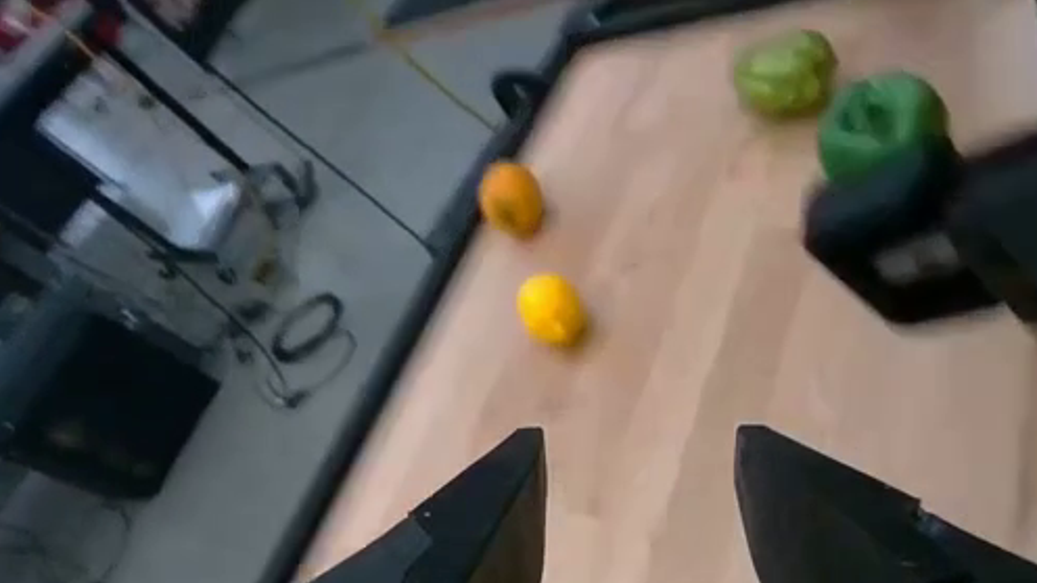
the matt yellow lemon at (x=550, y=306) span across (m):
0.048
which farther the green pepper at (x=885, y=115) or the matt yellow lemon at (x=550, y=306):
matt yellow lemon
